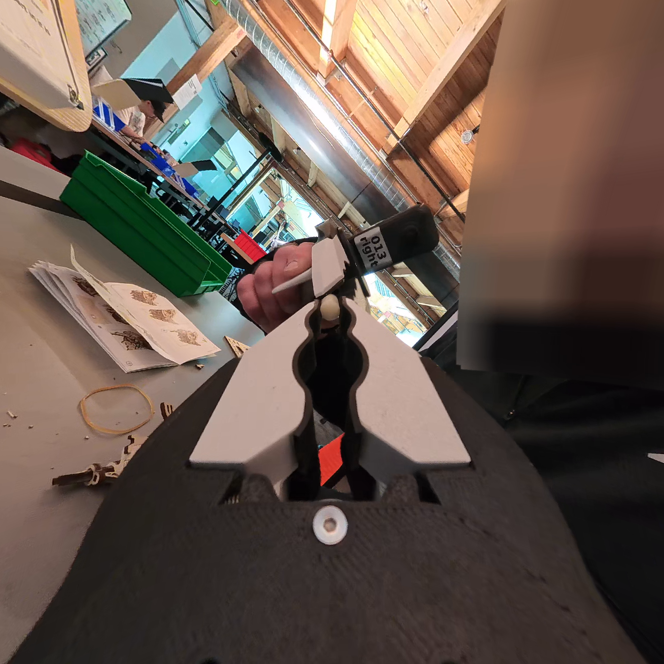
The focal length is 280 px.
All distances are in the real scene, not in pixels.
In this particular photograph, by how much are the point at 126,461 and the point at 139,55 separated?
7.633m

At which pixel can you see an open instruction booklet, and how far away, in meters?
[122, 316], 0.309 meters

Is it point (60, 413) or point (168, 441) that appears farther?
point (60, 413)

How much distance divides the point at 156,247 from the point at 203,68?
4687 mm

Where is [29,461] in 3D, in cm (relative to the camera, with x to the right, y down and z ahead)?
(-18.6, 7.9, 17.1)

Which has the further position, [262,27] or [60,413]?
[262,27]

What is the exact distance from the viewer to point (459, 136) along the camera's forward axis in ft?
10.955

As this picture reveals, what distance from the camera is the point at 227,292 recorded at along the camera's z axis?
11.564ft

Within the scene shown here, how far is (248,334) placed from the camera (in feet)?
2.456

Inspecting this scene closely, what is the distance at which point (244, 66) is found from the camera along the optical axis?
3.999 m

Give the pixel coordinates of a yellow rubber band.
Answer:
(117, 407)

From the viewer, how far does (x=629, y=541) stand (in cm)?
17.2

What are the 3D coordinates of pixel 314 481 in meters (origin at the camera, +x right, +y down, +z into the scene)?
(-0.021, 0.184, 0.342)

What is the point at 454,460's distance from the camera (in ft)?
0.208

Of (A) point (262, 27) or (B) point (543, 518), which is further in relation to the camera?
(A) point (262, 27)

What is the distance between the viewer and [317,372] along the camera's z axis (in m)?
0.408

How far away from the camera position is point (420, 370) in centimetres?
8.9

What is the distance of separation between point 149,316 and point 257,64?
5278 millimetres

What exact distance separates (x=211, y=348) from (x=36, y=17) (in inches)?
14.11
